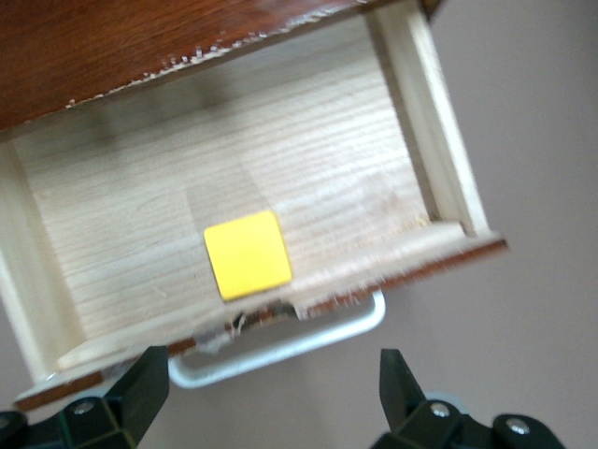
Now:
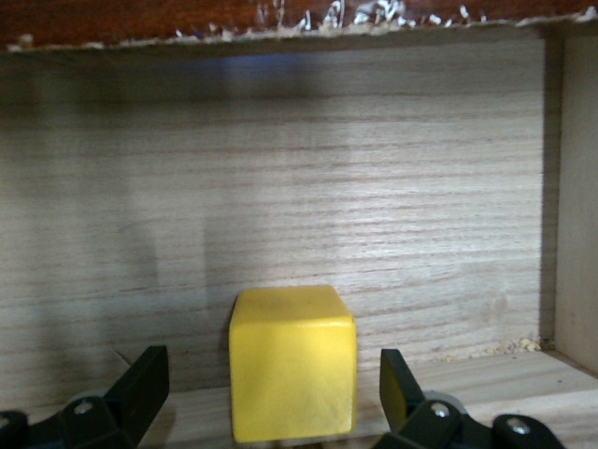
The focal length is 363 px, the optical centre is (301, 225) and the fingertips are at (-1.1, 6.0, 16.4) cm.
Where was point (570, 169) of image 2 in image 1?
[409, 98]
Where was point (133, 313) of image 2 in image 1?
[157, 258]
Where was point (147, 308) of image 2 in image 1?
[164, 253]
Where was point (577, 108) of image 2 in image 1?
[399, 59]
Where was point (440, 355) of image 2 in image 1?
[362, 243]
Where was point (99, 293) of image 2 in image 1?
[134, 250]
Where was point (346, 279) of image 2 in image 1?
[282, 205]
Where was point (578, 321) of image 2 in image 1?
[446, 193]
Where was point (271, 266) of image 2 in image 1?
[233, 208]
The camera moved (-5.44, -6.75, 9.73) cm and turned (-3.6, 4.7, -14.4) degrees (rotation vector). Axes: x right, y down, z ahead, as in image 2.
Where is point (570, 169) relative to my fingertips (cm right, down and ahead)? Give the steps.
Match in image 1: (409, 98)
Lens distortion: small
Without the rotation = (409, 98) rotated by (3.6, -4.7, 14.4) degrees = (410, 103)
Shift in x = 410 - 570 = -160 px
Pixels from centre = 410 - 301 = 109 px
Depth = (focal length · move right - pixels from centre · move ahead) / shift = (363 · (-5.44) - 109 · 9.73) / (-160) = (-1974.72 - 1060.57) / (-160) = -3035.29 / (-160) = 19.0 cm
Right of the camera ≈ 14.3 cm
Down from the camera ≈ -3.0 cm
Offset = (right, down, depth) - fingertips = (14.3, -3.0, 19.0) - (-1.1, 6.0, 16.4) = (15.4, -9.0, 2.6) cm
Between the fingers? no
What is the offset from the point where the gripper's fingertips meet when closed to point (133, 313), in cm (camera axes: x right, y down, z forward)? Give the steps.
Match in image 1: (157, 258)
Lens distortion: small
Without the rotation = (157, 258) rotated by (3.6, -4.7, 14.4) degrees = (121, 194)
Shift in y = 194 - 313 = -119 px
Pixels from centre = 194 - 225 = -31 px
Depth = (focal length · move down - pixels from centre · move ahead) / shift = (363 · (-6.75) - (-31) · 9.73) / (-119) = (-2450.25 - (-301.63)) / (-119) = -2148.62 / (-119) = 18.1 cm
Right of the camera = (x - centre x) · depth / focal length = (133 - 301) · 18.1 / 363 = -8.4 cm
Down from the camera = (y - centre y) · depth / focal length = (313 - 225) · 18.1 / 363 = 4.4 cm
Offset = (right, down, depth) - fingertips = (-8.4, 4.4, 18.1) - (-1.1, 6.0, 16.4) = (-7.3, -1.6, 1.7) cm
Between the fingers? no
